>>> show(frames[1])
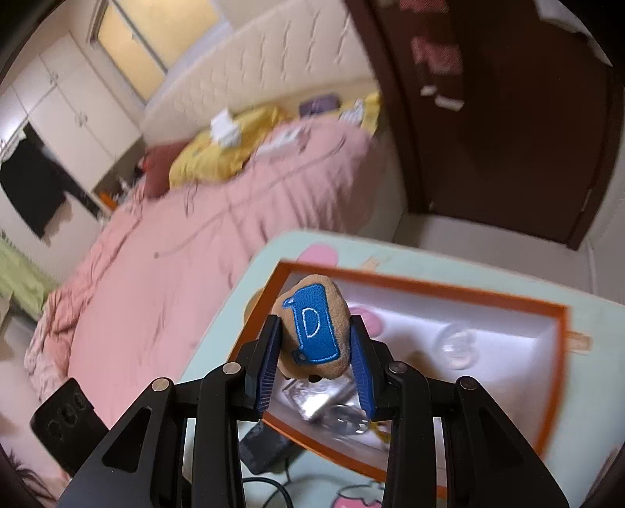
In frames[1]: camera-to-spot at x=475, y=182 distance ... 65.3cm
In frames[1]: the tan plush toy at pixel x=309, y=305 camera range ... 11.7cm
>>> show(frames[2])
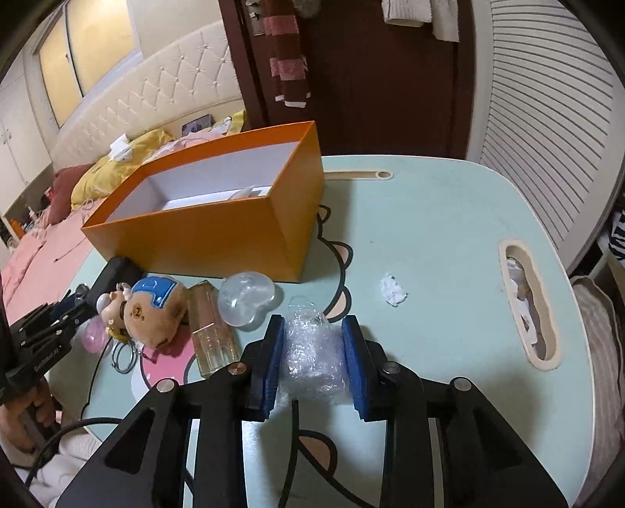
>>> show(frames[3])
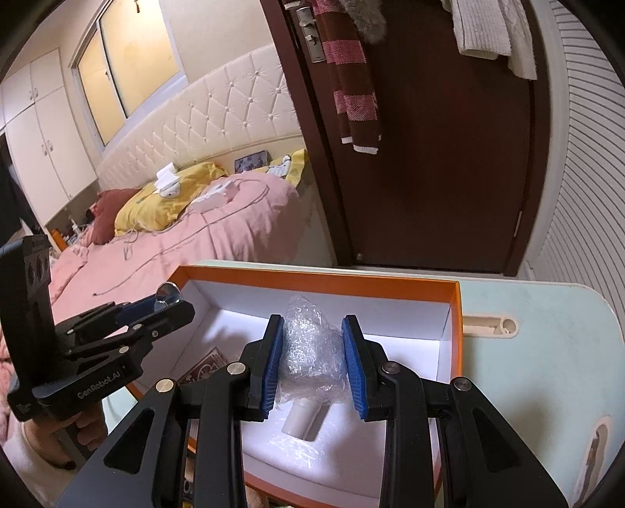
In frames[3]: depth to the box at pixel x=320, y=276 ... 16.0cm
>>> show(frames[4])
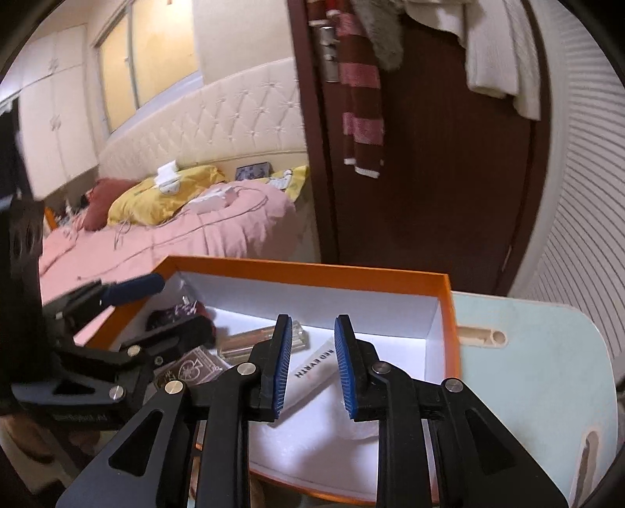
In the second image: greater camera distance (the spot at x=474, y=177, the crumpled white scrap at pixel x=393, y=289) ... the spot at x=474, y=177
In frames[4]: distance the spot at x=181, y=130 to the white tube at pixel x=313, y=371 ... 114.5cm
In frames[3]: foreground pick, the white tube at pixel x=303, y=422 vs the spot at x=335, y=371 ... the spot at x=335, y=371
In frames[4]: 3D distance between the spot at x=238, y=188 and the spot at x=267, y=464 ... 77.9cm
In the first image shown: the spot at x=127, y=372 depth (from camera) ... 48.7cm
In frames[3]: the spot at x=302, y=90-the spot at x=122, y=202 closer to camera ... the spot at x=302, y=90
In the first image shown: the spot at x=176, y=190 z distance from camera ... 107.3cm
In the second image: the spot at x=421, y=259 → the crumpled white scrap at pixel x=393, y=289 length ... 3.6cm
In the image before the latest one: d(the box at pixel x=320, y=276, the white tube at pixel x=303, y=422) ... 10.5cm
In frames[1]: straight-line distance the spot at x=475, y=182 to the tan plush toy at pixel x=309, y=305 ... 83.4cm
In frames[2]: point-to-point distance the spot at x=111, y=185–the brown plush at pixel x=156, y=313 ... 90.0cm
